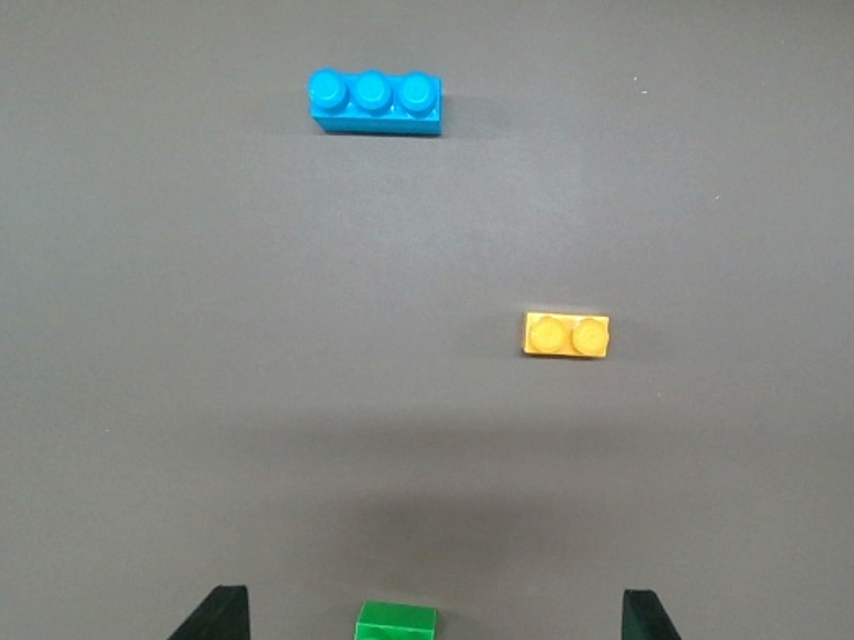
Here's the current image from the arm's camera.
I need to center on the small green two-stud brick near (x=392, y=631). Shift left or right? left
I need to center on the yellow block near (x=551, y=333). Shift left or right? right
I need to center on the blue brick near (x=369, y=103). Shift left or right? left
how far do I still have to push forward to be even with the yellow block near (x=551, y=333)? approx. 31.3 cm
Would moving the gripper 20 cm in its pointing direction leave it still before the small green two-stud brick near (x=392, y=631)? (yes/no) yes
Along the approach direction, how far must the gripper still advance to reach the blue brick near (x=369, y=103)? approx. 30.6 cm
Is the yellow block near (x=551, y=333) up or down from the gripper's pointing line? up
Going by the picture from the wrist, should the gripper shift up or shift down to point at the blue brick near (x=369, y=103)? up
